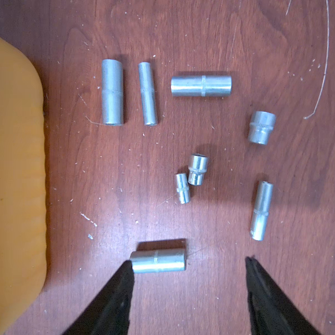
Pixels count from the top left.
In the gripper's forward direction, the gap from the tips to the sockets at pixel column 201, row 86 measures 9 centimetres.
